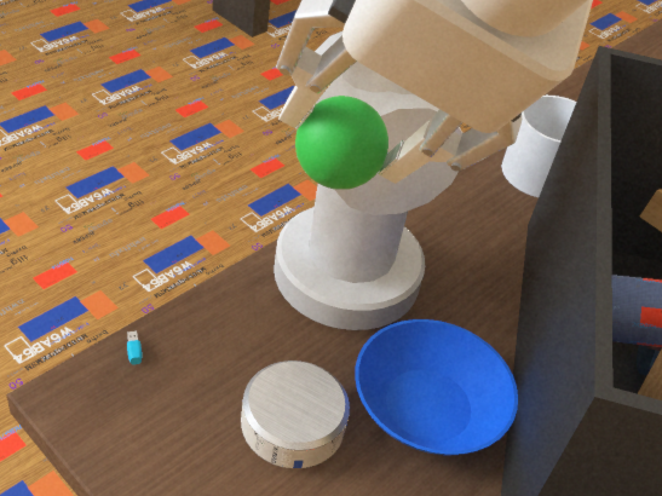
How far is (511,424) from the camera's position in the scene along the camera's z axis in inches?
27.64

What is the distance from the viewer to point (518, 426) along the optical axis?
695mm

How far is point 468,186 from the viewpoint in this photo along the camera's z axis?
3.170 ft

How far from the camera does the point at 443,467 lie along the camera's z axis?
706 millimetres

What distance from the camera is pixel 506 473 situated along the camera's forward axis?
69.5 centimetres

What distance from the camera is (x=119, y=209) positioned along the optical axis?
6.972ft

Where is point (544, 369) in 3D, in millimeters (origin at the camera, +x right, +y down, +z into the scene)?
(158, 90, 654)

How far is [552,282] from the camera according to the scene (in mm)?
709

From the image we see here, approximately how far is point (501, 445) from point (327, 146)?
1.371 ft

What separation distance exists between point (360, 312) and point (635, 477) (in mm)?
300

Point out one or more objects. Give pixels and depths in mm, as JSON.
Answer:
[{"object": "can", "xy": [294, 414], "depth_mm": 681}, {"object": "ball", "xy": [341, 143], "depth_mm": 395}]

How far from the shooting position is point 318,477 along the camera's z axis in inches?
26.93

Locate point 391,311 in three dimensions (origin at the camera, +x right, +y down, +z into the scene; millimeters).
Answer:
(55, 57, 789)
